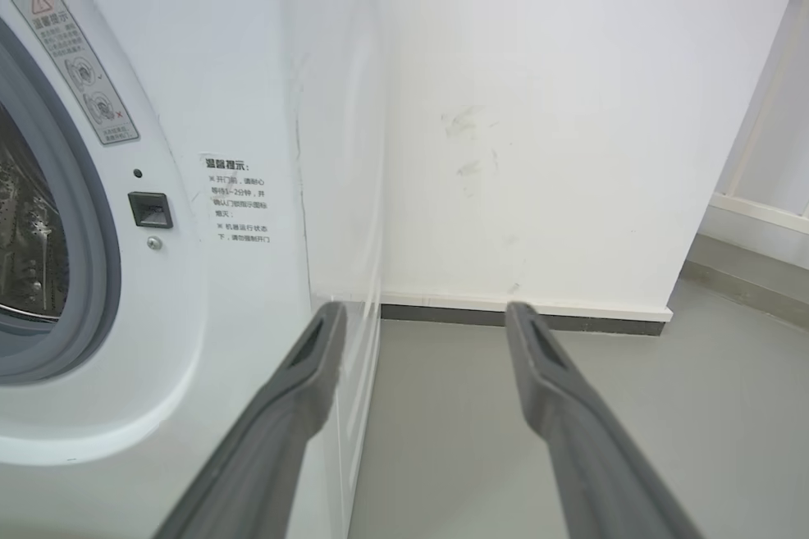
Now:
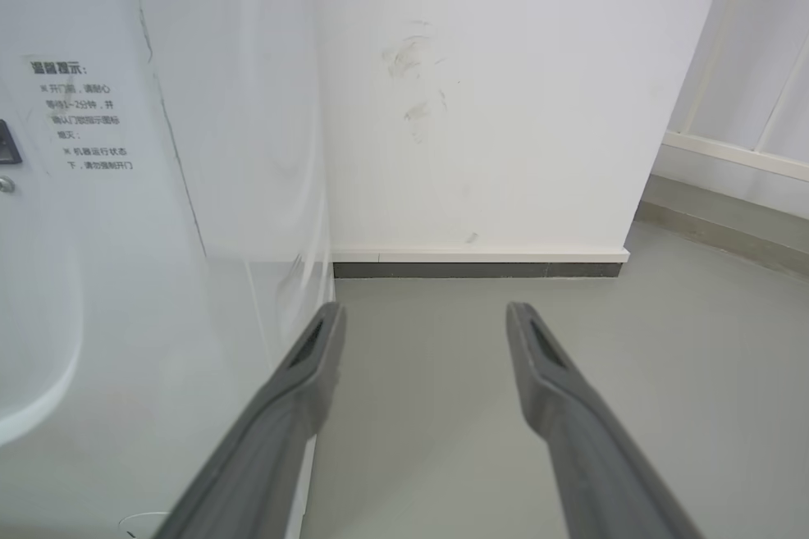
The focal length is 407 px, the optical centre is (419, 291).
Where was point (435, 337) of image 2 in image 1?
[474, 383]
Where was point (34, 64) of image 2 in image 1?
[208, 160]
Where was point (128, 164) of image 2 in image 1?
[266, 238]
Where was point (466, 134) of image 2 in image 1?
[515, 192]
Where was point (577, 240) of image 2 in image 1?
[619, 297]
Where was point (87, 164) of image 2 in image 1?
[233, 236]
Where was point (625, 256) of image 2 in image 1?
[668, 315]
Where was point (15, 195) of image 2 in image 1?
[161, 252]
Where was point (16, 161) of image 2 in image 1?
[169, 225]
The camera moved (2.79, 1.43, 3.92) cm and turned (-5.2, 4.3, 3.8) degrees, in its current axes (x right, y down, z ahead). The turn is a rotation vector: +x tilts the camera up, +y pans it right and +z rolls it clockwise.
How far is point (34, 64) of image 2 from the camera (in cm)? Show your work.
Same point in image 1: (208, 160)
Lens distortion: too large to triangulate
Estimated depth ≈ 16.5 cm
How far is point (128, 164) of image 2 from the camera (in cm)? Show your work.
Same point in image 1: (266, 238)
Lens distortion: small
Without the rotation = (266, 238) rotated by (5.2, -4.3, -3.8) degrees = (223, 209)
Shift in x = 223 - 128 = 95 px
Pixels from centre = 223 - 419 = -196 px
Depth = (focal length · move right - pixels from centre · move ahead) / shift = (407 · 2.79 - (-196) · 3.92) / 95 = (1135.53 - (-768.32)) / 95 = 1903.85 / 95 = 20.0 cm
